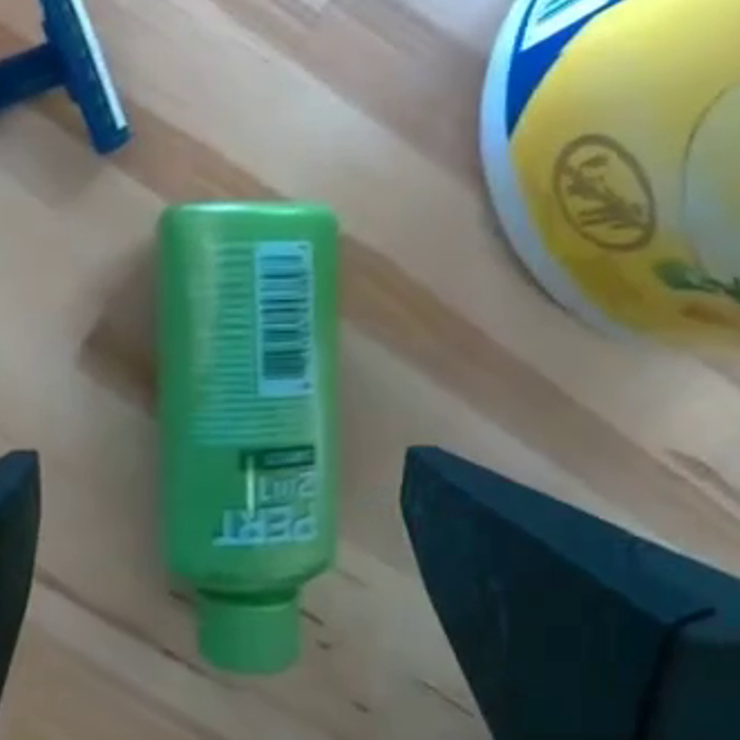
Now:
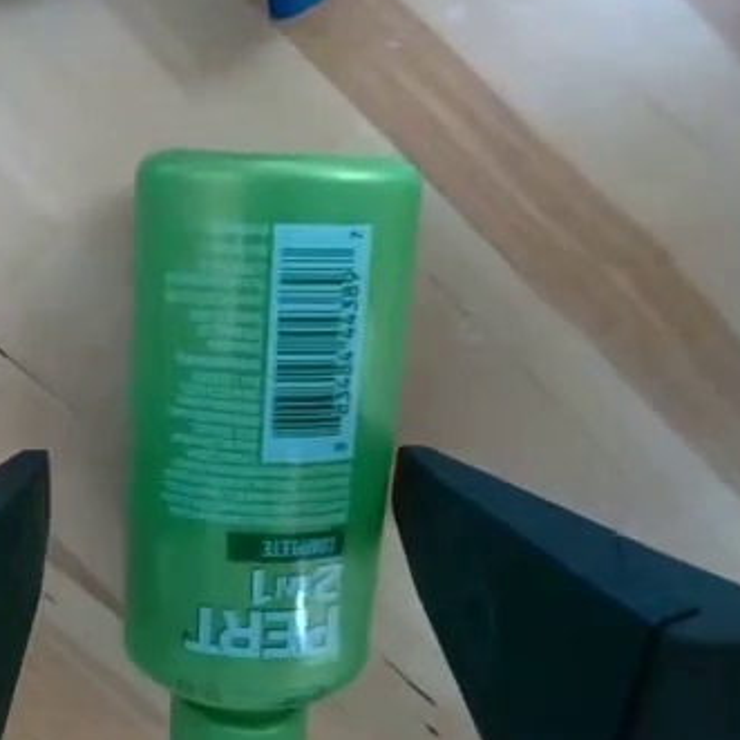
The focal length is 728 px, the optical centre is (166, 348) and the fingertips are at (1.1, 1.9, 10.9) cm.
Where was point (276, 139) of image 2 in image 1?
[120, 232]
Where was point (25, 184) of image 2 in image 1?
out of view
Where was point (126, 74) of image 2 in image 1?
[13, 207]
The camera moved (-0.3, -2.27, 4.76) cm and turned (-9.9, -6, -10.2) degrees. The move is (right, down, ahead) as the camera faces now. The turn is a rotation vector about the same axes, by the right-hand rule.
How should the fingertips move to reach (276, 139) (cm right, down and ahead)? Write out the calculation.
Same point in image 1: (120, 232)
Lens distortion: small
With the camera's turn undone = (120, 232) rotated by (9.9, 6, 10.2) degrees = (230, 99)
Parallax in x = 230 - 276 = -46 px
Pixels from centre = 230 - 166 = 64 px
Depth = (focal length * move right - pixels from centre * move ahead) / parallax = (728 * (-0.3) - 64 * 4.76) / (-46) = (-218.4 - 304.64) / (-46) = -523.04 / (-46) = 11.4 cm
Right of the camera = (x - centre x) * depth / focal length = (276 - 166) * 11.4 / 728 = 1.7 cm
Down from the camera = (y - centre y) * depth / focal length = (139 - 348) * 11.4 / 728 = -3.3 cm
Offset = (right, down, depth) - fingertips = (1.7, -3.3, 11.4) - (1.1, 1.9, 10.9) = (0.6, -5.2, 0.5) cm
If I closed now, would that point be between the fingertips? no
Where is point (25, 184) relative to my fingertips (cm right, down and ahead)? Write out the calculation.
Same point in image 1: out of view, so can't triangulate
Depth by eye: about 11.4 cm
Right of the camera = (x - centre x) * depth / focal length = (25 - 166) * 11.4 / 728 = -2.2 cm
Down from the camera = (y - centre y) * depth / focal length = (184 - 348) * 11.4 / 728 = -2.6 cm
Offset = (right, down, depth) - fingertips = (-2.2, -2.6, 11.4) - (1.1, 1.9, 10.9) = (-3.3, -4.5, 0.5) cm
If I closed now, would that point be between the fingertips? no
